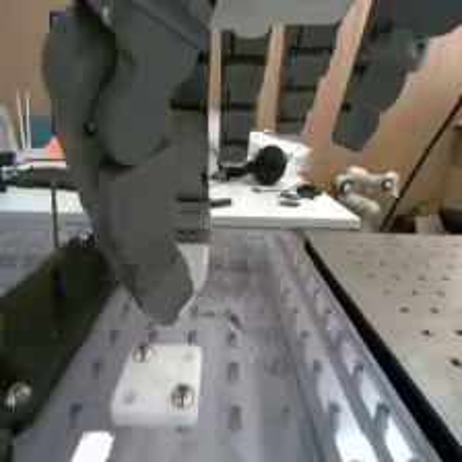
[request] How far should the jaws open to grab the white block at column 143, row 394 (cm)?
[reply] 3.8 centimeters
